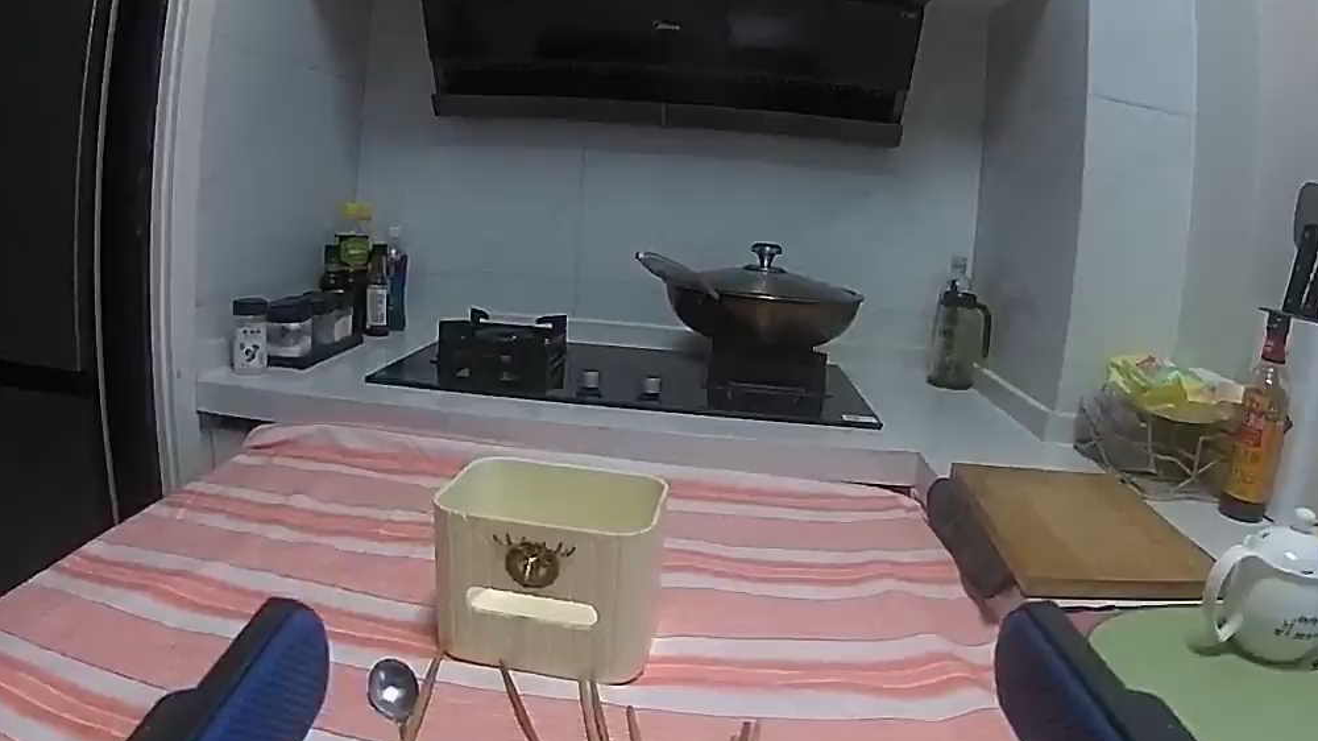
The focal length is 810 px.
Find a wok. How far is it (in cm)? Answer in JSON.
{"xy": [755, 303], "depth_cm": 115.9}
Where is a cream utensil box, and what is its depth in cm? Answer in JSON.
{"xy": [543, 547], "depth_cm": 53.9}
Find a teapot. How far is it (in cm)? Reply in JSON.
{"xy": [1276, 590], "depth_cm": 42.4}
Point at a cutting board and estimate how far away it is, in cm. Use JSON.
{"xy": [1070, 535], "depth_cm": 67.6}
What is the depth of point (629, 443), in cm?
101.6
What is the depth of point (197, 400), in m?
1.051
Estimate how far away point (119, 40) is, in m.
0.900
